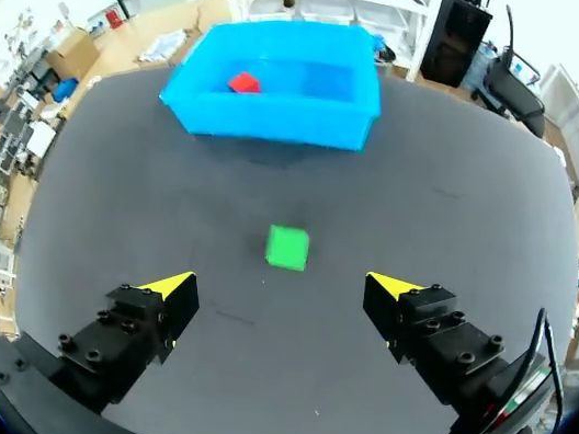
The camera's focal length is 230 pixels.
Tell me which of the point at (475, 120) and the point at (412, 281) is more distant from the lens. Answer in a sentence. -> The more distant is the point at (475, 120).
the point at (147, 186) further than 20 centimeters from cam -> yes
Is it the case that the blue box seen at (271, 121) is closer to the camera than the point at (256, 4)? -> yes
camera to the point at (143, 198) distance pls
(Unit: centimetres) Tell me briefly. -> Approximately 25 centimeters.
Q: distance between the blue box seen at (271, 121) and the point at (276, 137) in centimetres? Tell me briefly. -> Looks like 3 centimeters.
